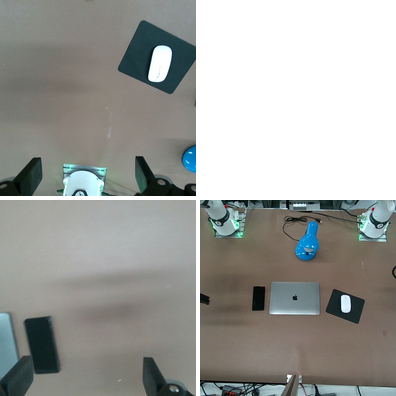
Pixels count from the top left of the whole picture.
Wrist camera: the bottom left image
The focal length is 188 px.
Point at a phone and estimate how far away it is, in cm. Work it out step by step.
Position in the image: (41, 343)
Edges: (29, 348), (55, 343)
Size in pixels = √((55 − 29)² + (348 − 343)²) = 26 px
Real size ≈ 7.4 cm
Depth = focal length × real size / size in pixels = 188 × 7.4 / 26 = 53.5 cm
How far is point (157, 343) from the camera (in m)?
0.488
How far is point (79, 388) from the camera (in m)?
0.525
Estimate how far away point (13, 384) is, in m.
0.117
